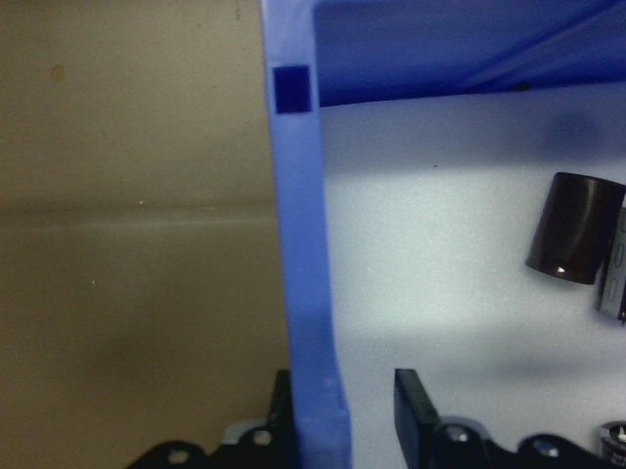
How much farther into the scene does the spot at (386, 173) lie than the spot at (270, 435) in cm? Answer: 11.3 cm
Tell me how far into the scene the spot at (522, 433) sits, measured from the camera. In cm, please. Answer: 23.9 cm
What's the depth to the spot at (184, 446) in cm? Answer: 10.6 cm
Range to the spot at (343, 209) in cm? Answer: 22.6 cm
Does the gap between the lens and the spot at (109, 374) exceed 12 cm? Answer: yes
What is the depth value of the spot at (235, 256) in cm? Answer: 22.4 cm
